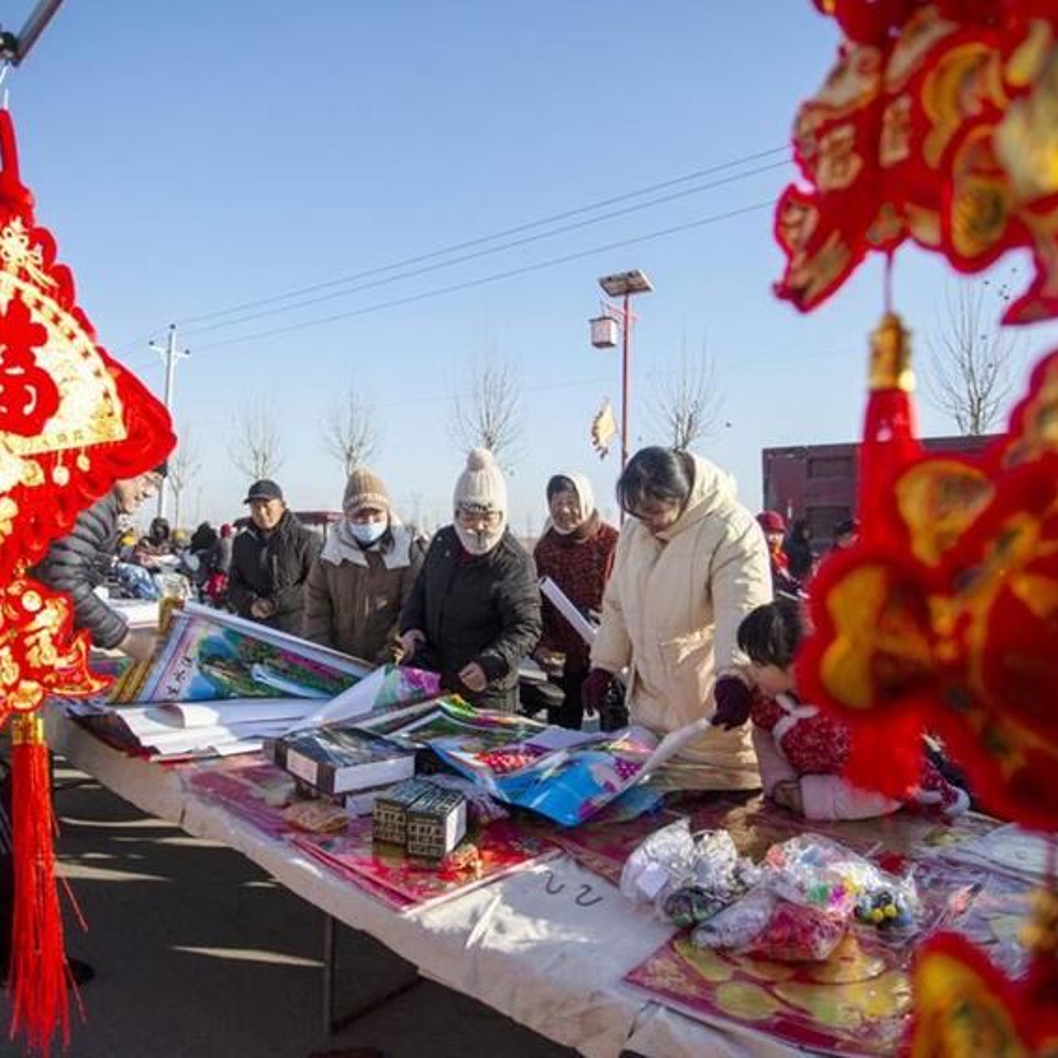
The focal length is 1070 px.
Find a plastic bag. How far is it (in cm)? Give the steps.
Position in the image: (774, 928)
Edge pixels: (696, 928), (845, 931)
Size in pixels = sqrt((845 - 696)^2 + (931 - 928)^2) = 149 px
Real size ≈ 22.8 cm
Distance from the camera = focal length * real size / size in pixels = 1070 * 22.8 / 149 = 163.7 cm
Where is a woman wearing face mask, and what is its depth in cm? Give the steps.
Position in the image: (685, 610)
Edge pixels: (670, 449), (696, 782)
Size in pixels = sqrt((696 - 670)^2 + (782 - 449)^2) = 334 px
Real size ≈ 84.0 cm
Distance from the camera = focal length * real size / size in pixels = 1070 * 84.0 / 334 = 269.1 cm
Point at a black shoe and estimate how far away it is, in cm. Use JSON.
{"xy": [73, 965], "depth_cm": 292.4}
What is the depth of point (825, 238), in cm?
99.5
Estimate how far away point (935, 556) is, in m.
0.89
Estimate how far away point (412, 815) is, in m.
1.98
